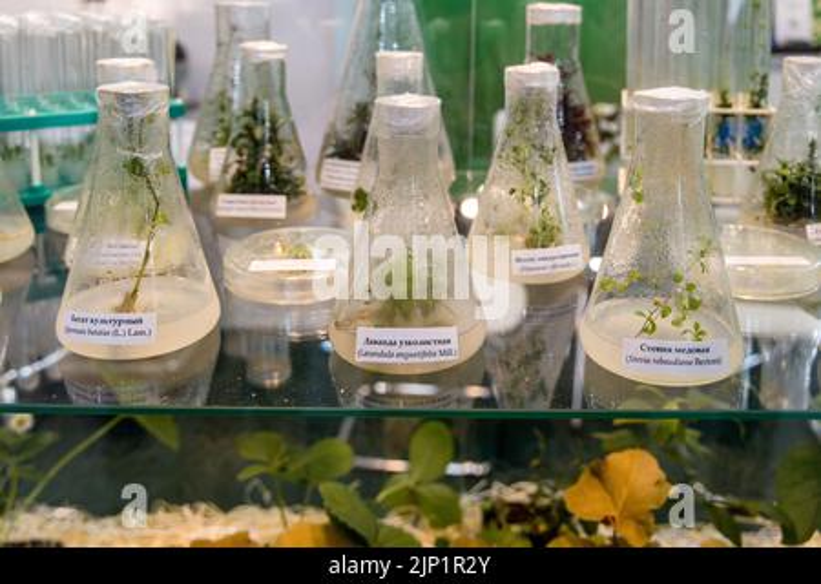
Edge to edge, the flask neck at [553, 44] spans 1.2 in.
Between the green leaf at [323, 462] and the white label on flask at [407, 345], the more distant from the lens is the green leaf.
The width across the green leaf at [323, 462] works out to 0.9 in.
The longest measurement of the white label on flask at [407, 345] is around 1.9 in.
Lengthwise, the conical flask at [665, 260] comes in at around 5.5 in.
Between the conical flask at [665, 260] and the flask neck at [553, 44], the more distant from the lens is the flask neck.
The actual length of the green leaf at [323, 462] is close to 1.5 in.
